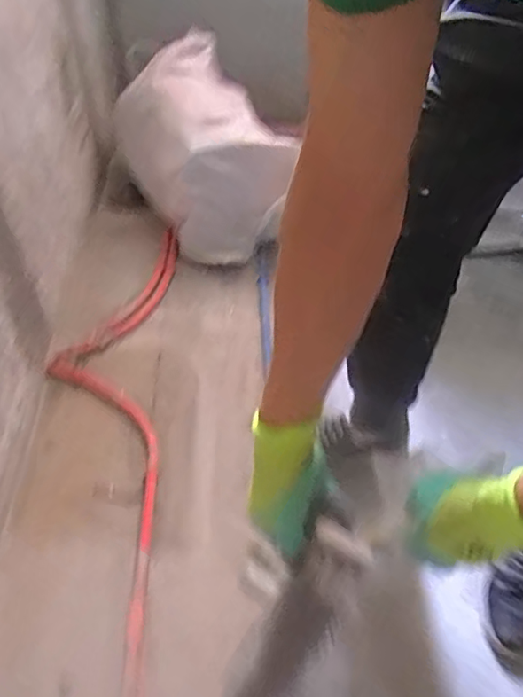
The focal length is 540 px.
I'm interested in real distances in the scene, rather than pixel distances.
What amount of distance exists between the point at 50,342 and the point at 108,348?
10.7 centimetres

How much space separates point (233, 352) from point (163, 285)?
0.23 m

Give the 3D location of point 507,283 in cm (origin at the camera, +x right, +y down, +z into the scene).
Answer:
(53.7, -14.2, 118.3)

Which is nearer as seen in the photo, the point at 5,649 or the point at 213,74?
the point at 5,649

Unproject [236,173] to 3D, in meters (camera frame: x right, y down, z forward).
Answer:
(-0.054, -0.372, 1.152)

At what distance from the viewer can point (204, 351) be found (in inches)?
42.25

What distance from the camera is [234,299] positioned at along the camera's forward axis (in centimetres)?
116.1

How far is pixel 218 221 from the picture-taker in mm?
1172

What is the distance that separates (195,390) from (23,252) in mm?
378

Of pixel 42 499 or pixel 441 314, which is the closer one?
pixel 441 314

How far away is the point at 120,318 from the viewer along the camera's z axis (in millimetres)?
1104

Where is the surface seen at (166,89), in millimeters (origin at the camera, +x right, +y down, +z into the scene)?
(-208, -565, 1182)

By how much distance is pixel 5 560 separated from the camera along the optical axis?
2.444 feet

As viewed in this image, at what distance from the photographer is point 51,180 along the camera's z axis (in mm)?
1069

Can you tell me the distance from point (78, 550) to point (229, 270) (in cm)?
65.5

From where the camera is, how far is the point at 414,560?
75.3cm

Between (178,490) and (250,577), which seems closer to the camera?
(250,577)

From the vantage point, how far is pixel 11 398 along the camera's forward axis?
849mm

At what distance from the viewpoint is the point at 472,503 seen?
0.45 m

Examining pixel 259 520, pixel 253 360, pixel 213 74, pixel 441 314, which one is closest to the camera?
pixel 259 520

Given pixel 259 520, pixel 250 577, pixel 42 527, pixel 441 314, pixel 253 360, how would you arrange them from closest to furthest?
pixel 259 520 < pixel 250 577 < pixel 441 314 < pixel 42 527 < pixel 253 360

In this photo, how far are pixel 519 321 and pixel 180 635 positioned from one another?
35.16 inches

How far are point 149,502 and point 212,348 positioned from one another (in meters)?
0.35
